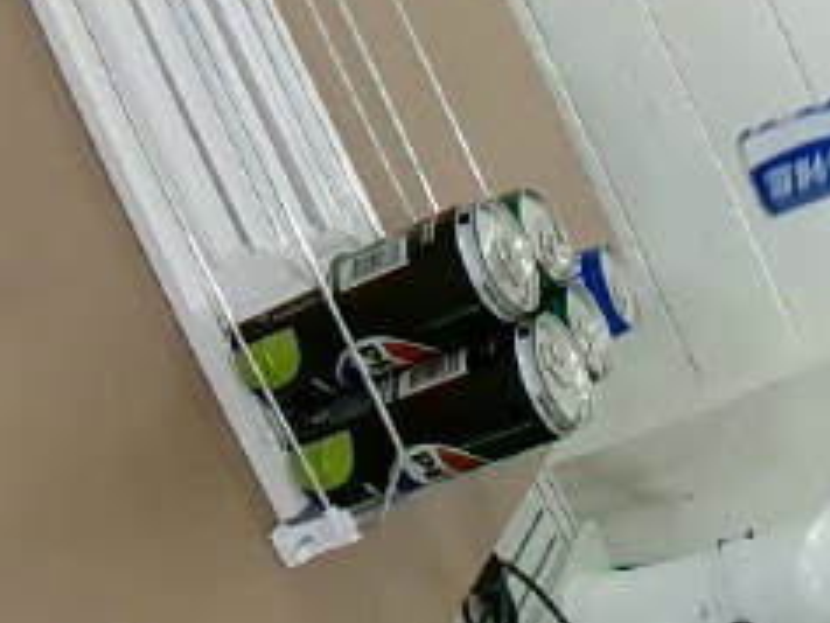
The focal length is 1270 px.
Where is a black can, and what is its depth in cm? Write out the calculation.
Pixel: (471, 407)
Endpoints: (294, 479), (580, 364)
Apparent size = √((580 - 294)² + (479 - 364)²) = 308 px
Real size ≈ 14.0 cm
Depth = focal length × real size / apparent size = 1270 × 14.0 / 308 = 57.7 cm
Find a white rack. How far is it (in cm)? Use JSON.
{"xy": [190, 82], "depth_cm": 62.0}
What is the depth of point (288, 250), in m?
0.646
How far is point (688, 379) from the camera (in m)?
2.288
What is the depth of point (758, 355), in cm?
224.2
